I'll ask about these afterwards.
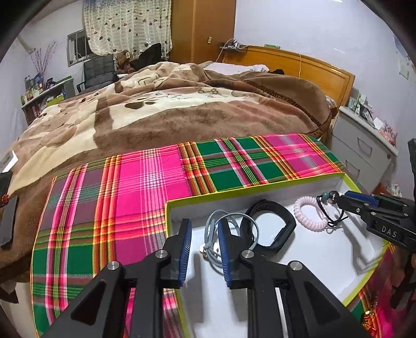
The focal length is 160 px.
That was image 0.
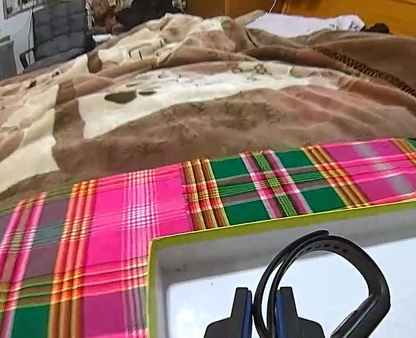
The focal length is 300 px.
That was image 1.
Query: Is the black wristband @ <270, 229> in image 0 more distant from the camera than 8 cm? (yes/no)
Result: Yes
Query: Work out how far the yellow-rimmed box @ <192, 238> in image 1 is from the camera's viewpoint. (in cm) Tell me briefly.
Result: 20.3 cm, roughly.
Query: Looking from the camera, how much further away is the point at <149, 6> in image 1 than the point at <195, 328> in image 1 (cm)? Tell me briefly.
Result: The point at <149, 6> in image 1 is farther by 190.1 cm.
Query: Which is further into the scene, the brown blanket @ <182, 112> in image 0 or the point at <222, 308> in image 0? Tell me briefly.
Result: The brown blanket @ <182, 112> in image 0 lies farther out.
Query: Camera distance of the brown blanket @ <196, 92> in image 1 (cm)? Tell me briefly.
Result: Approximately 68.0 cm.
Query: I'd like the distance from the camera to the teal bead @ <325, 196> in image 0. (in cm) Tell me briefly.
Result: About 18.3 cm from the camera.
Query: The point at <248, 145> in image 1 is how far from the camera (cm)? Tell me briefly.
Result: I'd estimate 50.1 cm.
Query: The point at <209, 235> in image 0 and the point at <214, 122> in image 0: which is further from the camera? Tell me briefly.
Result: That's the point at <214, 122> in image 0.
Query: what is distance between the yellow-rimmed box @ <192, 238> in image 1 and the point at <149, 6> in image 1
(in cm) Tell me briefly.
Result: Straight line: 233.8 cm.
